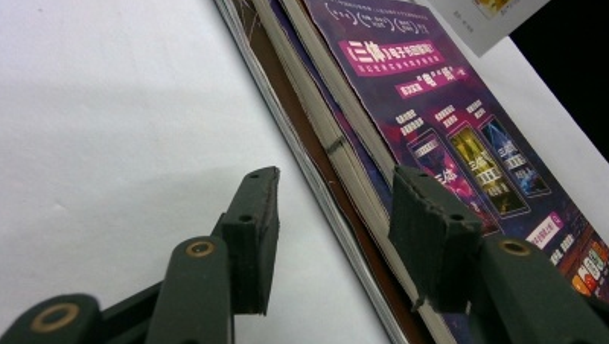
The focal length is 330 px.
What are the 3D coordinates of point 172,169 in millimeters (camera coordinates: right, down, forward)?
(-49, -1, 124)

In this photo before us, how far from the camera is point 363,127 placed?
0.517ft

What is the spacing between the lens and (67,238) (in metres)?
0.10

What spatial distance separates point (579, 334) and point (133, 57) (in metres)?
0.16

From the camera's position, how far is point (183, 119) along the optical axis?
0.14 m

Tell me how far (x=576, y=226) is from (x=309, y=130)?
8.33 inches

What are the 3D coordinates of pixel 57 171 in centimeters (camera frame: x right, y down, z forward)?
(-7.8, 0.0, 10.5)

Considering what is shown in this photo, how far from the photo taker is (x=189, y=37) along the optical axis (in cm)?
16.3

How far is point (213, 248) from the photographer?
6.8 cm

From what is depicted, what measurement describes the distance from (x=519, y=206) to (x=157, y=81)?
21.6 centimetres

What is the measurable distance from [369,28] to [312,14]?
6.2cm

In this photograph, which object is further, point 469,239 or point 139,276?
point 139,276

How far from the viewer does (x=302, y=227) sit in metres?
0.14

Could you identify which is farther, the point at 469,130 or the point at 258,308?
the point at 469,130

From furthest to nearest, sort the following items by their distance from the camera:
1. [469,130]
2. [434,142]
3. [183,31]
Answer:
[469,130] > [434,142] > [183,31]

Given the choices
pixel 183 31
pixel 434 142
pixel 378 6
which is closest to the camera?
pixel 183 31

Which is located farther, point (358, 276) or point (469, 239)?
point (358, 276)

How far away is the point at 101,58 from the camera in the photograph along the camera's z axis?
13.2cm

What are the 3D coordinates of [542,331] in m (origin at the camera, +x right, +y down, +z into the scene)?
(0.034, 0.023, 0.047)

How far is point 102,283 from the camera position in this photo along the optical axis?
96mm

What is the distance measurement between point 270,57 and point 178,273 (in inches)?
5.49

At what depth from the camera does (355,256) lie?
0.455 ft

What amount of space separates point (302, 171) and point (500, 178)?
0.14m
